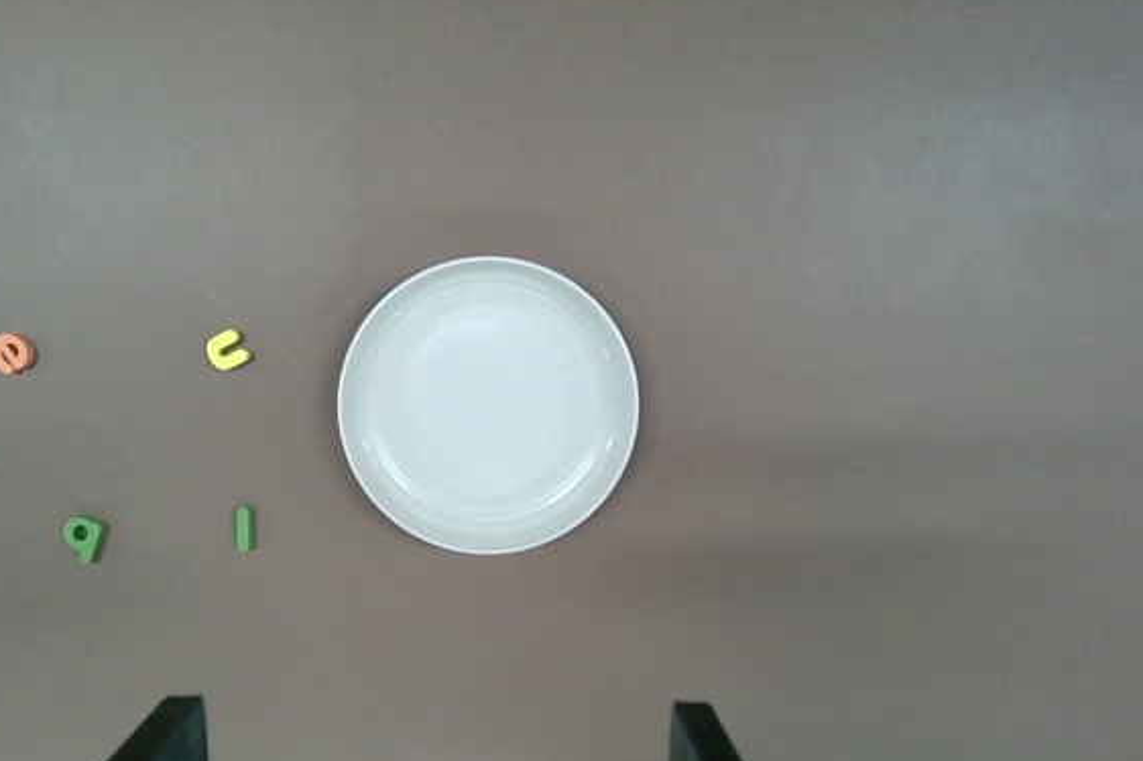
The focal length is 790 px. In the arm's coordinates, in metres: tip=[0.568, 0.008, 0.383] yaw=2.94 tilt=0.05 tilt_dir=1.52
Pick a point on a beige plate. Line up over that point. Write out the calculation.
Beige plate: pixel (491, 403)
Where the gripper would land: (471, 428)
Offset right in the picture ≈ 0.014 m
Offset up in the picture ≈ 0.016 m
Picture right, in the arm's axes = (cos(yaw), sin(yaw)) = (cos(2.94), sin(2.94)) = (-0.980, 0.200)
Picture up, in the arm's axes = (-sin(yaw), cos(yaw)) = (-0.200, -0.980)
Move = offset right * picture right + offset up * picture up = 0.014 * (-0.980, 0.200) + 0.016 * (-0.200, -0.980) = (-0.017, -0.013) m
Target = tip + move = (0.568, 0.008) + (-0.017, -0.013) = (0.551, -0.005) m
Distance to move = sqrt((-0.017)^2 + (-0.013)^2) = 0.021 m
Already lined up (within 0.02 m)? 0.021 >= 0.02, so no
